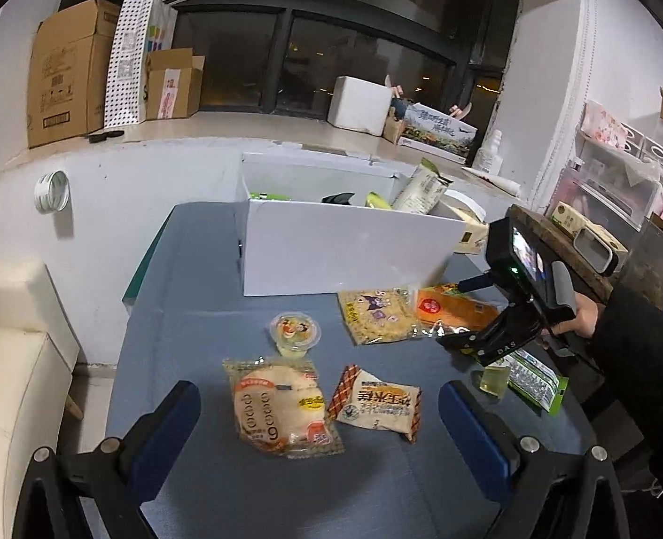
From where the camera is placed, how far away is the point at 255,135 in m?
0.502

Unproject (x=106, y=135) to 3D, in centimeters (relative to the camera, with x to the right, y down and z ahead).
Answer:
(-46.0, -29.9, 41.9)

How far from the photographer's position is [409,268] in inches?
14.79

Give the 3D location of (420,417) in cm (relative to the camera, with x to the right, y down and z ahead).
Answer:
(8.4, 13.4, 23.3)

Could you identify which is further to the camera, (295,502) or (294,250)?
(294,250)

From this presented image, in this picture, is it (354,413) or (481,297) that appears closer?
(354,413)

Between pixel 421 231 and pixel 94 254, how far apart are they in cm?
65.2

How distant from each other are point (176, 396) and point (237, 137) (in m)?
0.488

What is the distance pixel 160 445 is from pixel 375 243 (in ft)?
0.972

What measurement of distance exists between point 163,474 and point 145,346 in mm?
212

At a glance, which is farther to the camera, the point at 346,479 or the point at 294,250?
the point at 294,250

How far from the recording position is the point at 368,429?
218mm

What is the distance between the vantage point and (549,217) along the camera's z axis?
28.79 inches

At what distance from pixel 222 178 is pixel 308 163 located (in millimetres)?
170

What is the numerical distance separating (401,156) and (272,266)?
0.487 m

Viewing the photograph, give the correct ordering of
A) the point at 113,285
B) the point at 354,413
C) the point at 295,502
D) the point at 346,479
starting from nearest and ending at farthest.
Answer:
the point at 295,502 < the point at 346,479 < the point at 354,413 < the point at 113,285

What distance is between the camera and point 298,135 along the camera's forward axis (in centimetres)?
58.1

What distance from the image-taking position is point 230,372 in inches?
9.13

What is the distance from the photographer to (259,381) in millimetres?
215

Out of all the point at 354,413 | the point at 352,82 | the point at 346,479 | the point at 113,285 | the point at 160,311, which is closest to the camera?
the point at 346,479

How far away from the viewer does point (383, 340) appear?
0.299 metres

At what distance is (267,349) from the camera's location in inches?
10.48

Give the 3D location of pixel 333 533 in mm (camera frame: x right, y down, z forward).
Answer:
(3, 182, 138)
